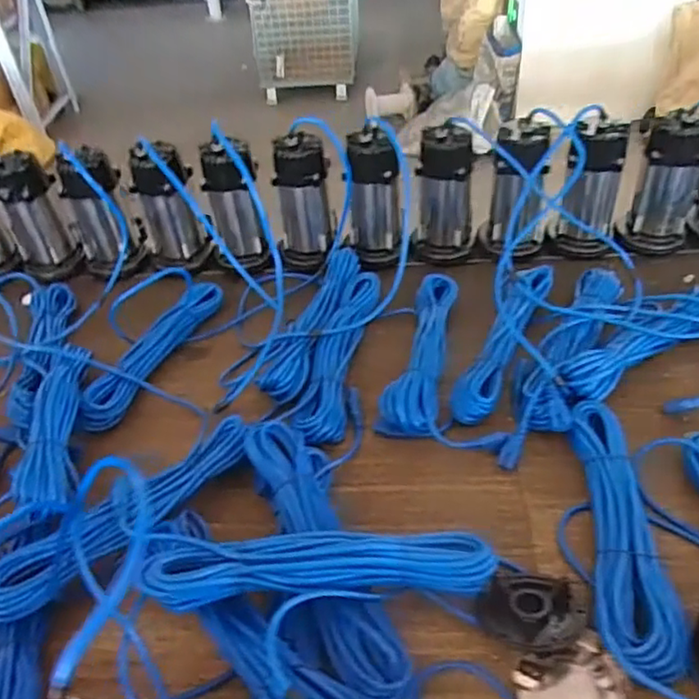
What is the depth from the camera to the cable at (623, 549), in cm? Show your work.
Opposite edges: (576, 407), (673, 698)
Actual size parallel to the image plane ~ 34.5 cm
Size in the image = sqrt((673 - 576)**2 + (698 - 407)**2) = 307 px
Focal length ~ 640 px
Distance from the camera = focal length * actual size / size in the image = 640 * 34.5 / 307 = 71.9 cm
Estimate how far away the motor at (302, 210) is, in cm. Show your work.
Opposite edges: (297, 131), (306, 272)
Actual size parallel to the image plane ~ 25.9 cm
Size in the image = sqrt((306 - 297)**2 + (272 - 131)**2) = 141 px
Distance from the camera = focal length * actual size / size in the image = 640 * 25.9 / 141 = 117.6 cm
